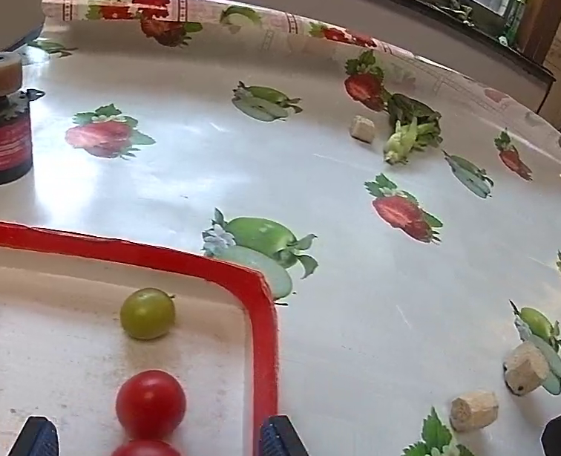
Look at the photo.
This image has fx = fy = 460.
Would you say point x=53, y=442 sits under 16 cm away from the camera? yes
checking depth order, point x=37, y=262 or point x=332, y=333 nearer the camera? point x=37, y=262
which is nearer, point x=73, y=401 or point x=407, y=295 point x=73, y=401
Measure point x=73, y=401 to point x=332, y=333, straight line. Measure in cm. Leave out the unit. 15.5
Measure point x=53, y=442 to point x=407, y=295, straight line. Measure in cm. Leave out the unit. 27.3
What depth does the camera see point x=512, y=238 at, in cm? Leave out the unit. 46.3
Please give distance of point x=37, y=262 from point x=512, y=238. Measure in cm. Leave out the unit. 45.9
